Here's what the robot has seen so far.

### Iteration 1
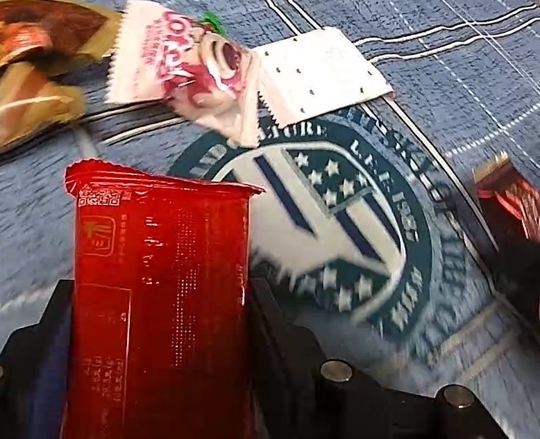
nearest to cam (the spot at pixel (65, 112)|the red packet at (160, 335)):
red packet at (160, 335)

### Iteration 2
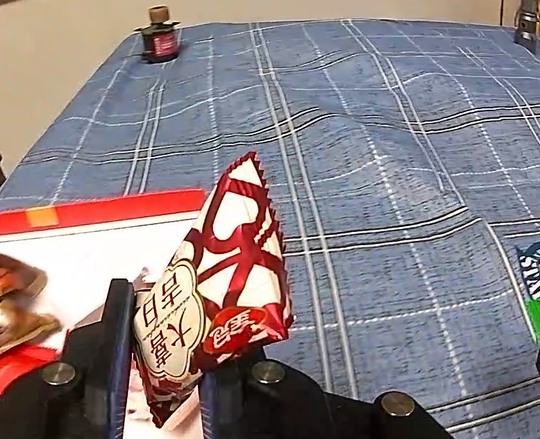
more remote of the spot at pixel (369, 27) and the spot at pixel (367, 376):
spot at pixel (369, 27)
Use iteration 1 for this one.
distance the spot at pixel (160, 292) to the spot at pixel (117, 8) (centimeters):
19.5
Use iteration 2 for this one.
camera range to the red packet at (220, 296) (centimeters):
8.0
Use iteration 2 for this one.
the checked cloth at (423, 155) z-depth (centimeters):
40.8
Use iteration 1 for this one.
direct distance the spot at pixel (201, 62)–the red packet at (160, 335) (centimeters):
11.5
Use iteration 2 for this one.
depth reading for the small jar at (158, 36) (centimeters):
63.4
